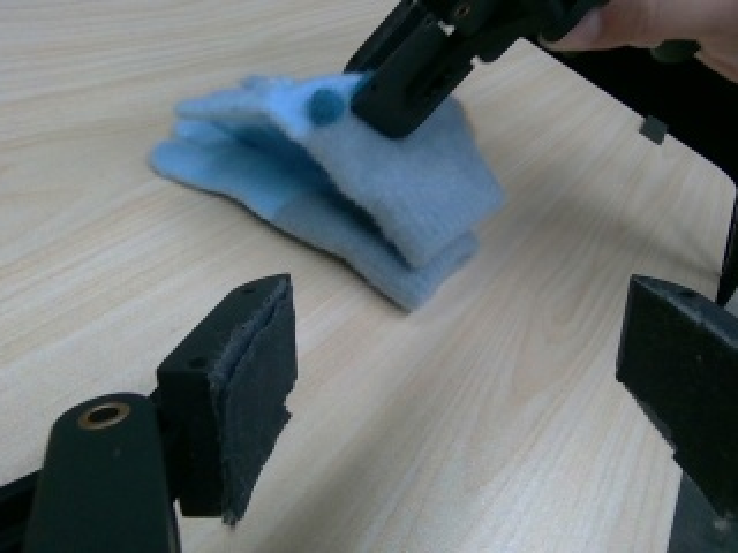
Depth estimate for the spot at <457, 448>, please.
16.3 cm
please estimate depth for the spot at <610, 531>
15.7 cm
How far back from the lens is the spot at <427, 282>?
18.6 cm
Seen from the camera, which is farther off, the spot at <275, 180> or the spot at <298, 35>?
The spot at <298, 35>
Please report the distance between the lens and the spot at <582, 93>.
40.9 cm
